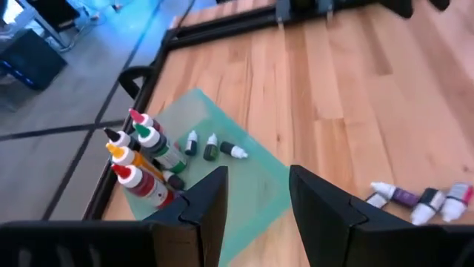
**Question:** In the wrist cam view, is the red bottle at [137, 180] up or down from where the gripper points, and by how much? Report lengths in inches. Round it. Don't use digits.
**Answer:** down four inches

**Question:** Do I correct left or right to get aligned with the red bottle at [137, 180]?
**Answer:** left

